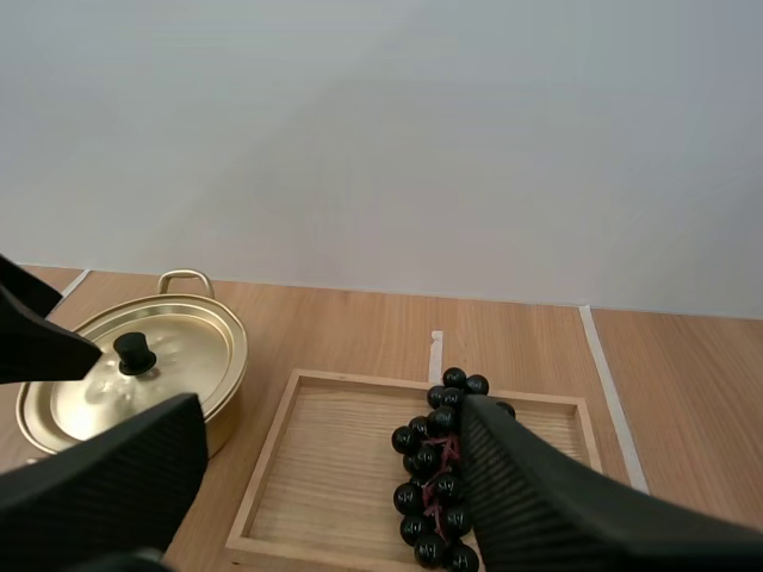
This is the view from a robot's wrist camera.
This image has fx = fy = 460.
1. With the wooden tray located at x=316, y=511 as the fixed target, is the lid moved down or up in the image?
Down
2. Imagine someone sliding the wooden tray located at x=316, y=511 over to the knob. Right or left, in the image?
Left
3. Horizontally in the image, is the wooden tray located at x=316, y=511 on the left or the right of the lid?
Right
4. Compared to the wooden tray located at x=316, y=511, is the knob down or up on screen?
Up
